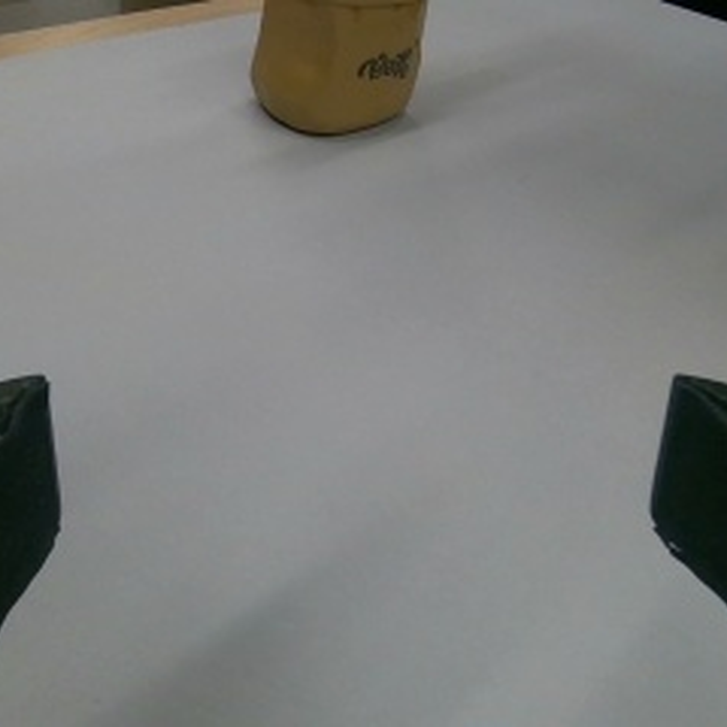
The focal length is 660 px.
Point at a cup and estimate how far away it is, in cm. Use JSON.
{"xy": [337, 68], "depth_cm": 29.8}
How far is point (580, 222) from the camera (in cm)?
28.2
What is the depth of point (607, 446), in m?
0.191
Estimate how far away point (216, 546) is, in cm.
15.9
